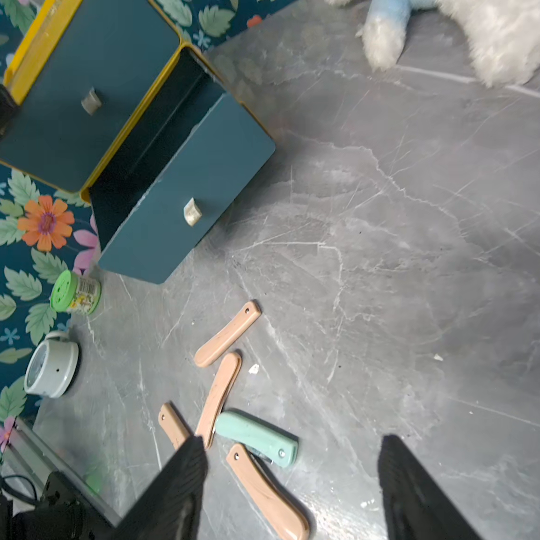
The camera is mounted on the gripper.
Does the end effector need a leftward or rightward shift to align with the teal knife? Left
Does the end effector need a leftward or rightward shift to align with the drawer near x=198, y=147? Left
Does the end effector need a leftward or rightward shift to align with the teddy? Right
Measure how far the drawer near x=198, y=147 sits above or below the gripper's centerline in the wrist view. Up 5.9 cm
